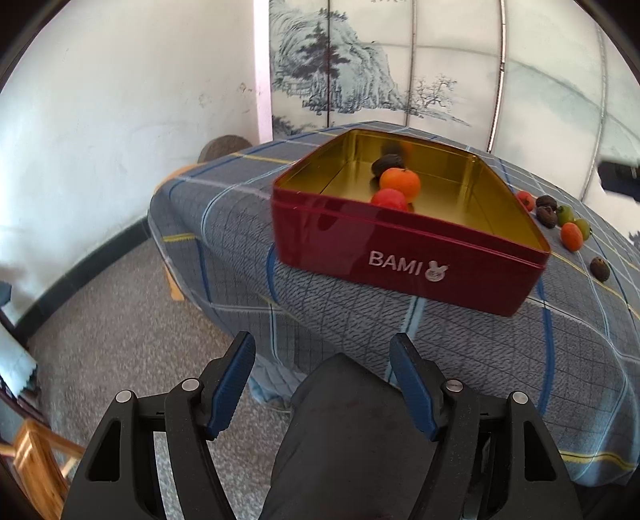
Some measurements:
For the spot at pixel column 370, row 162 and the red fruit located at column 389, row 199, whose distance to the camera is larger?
The spot at pixel column 370, row 162, by depth.
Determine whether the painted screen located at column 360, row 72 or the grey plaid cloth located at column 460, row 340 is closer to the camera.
The grey plaid cloth is in front.
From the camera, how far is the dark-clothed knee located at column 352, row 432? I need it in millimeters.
It's about 132 millimeters away.
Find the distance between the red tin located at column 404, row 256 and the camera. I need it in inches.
It's 5.0 inches away.
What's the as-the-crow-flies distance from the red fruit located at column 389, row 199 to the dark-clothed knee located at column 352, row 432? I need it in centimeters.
16.7 centimeters
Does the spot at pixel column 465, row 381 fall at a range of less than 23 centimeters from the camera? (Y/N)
Y
